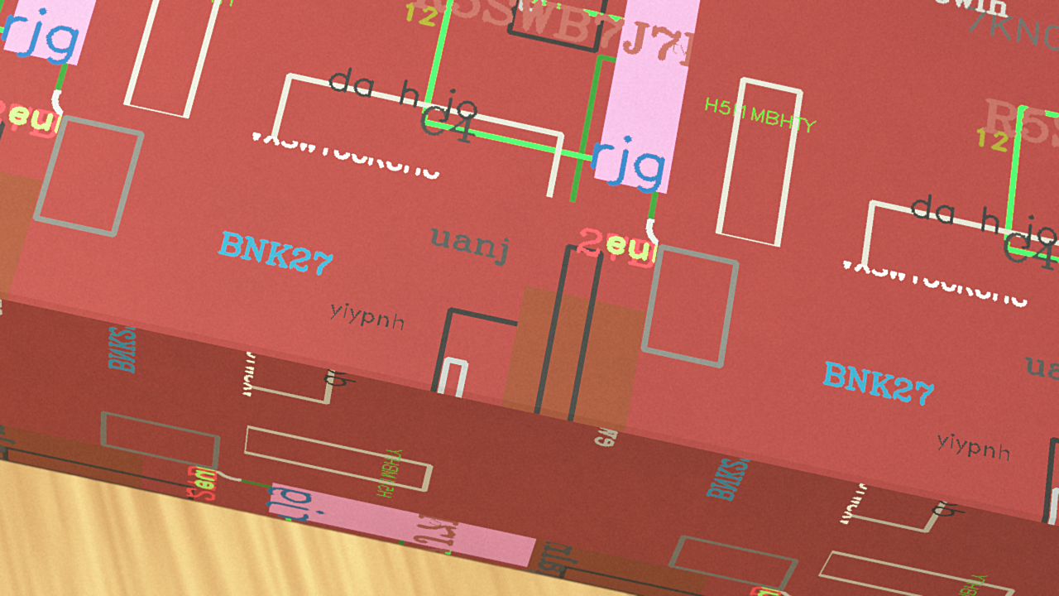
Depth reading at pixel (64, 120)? 46.7 centimetres
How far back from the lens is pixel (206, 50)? 47.7 centimetres
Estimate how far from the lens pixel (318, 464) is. 48.3 centimetres
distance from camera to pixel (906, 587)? 48.5 centimetres
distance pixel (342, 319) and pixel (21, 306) 4.9 centimetres
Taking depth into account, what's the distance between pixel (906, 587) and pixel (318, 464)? 9.8 centimetres
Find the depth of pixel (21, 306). 45.3 centimetres
